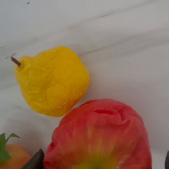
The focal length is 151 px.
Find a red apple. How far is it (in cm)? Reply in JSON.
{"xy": [97, 148], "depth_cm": 7.6}
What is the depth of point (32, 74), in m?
0.10
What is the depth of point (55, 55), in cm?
12.0
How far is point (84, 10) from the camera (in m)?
0.16
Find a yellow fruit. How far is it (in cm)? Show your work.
Location: (52, 80)
Opposite edges: (22, 94), (86, 69)
Size in the image = √((86 − 22)² + (94 − 69)²) = 69 px
Actual size ≈ 5.1 cm
Distance from the camera = focal length × actual size / size in the image = 151 × 5.1 / 69 = 11.2 cm
